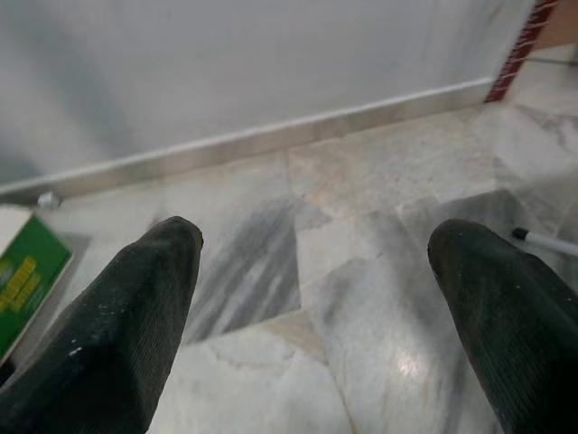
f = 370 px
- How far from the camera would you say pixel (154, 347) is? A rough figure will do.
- 7 cm
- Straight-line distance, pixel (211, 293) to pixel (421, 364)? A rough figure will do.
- 48 cm
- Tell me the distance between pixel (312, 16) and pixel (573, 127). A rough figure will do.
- 86 cm
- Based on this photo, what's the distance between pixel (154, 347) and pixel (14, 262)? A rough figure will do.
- 87 cm
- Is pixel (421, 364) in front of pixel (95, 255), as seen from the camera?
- yes
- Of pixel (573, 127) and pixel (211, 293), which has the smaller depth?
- pixel (211, 293)
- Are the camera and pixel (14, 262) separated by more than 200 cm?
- no
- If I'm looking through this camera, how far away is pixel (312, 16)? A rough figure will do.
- 82 cm
